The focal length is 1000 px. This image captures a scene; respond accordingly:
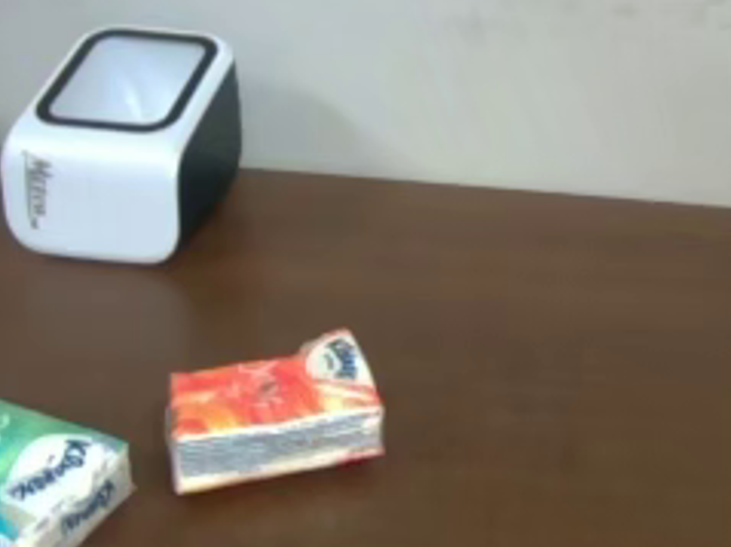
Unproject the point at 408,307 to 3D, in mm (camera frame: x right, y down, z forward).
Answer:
(23, 17, 501)

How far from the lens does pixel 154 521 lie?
371 mm

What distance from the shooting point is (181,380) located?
15.68 inches

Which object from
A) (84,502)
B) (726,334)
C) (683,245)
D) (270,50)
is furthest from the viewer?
(270,50)

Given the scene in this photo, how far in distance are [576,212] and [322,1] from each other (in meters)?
0.194

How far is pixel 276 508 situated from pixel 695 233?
315 millimetres

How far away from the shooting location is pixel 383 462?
39.2cm

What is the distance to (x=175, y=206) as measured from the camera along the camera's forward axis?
52.7 centimetres

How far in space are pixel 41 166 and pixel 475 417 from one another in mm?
259

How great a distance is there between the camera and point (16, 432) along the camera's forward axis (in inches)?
14.49

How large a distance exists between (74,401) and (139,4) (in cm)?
28.9

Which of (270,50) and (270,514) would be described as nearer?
(270,514)

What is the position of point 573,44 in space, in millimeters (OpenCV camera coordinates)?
(124, -137, 583)

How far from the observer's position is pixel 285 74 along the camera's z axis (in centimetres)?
63.7

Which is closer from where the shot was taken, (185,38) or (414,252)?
(414,252)

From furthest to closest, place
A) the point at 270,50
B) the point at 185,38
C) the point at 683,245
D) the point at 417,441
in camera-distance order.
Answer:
the point at 270,50
the point at 185,38
the point at 683,245
the point at 417,441

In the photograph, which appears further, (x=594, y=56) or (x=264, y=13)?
(x=264, y=13)

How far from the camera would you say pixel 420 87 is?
24.37 inches

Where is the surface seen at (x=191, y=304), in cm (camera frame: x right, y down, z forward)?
(-8.0, 1.5, 51.2)

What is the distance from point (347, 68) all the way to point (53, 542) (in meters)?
0.361

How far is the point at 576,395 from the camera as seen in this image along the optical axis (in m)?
0.425

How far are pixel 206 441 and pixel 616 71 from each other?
349 mm

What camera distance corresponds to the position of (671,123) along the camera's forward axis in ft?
1.936
